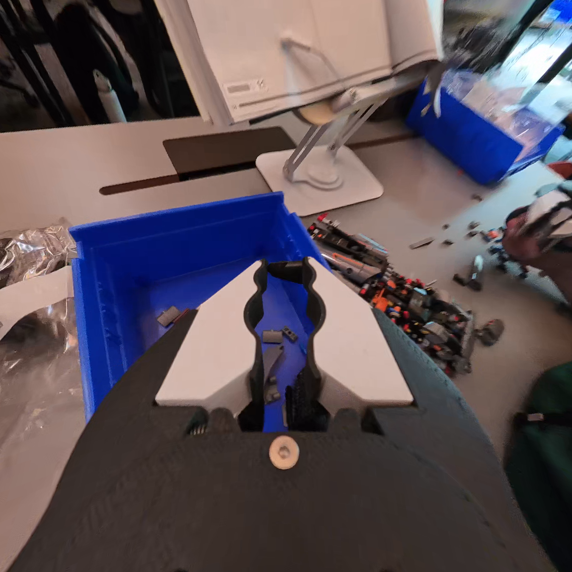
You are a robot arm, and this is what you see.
Find the depth of the spot at [74, 152]. Report lengths in cm.
38.8
Checking: how far is the spot at [87, 22] from the spot at [528, 87] (cm)?
201.0
Between the spot at [439, 318] and the spot at [375, 171], what's closest to the camera?
spot at [439, 318]
Checking: how far is the spot at [332, 45] from my camera right now (cm)?
24.3
